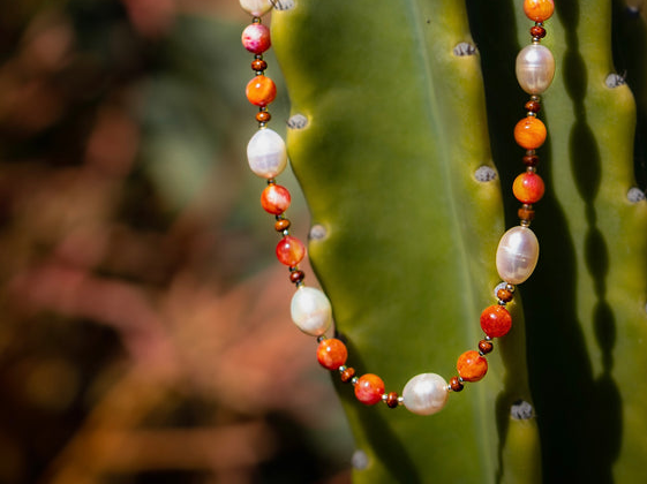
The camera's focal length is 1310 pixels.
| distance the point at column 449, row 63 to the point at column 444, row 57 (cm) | 0.2 |
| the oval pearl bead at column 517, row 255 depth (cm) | 27.2 |
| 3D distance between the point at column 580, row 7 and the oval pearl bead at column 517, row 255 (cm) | 5.4 |
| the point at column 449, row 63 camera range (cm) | 26.7 |
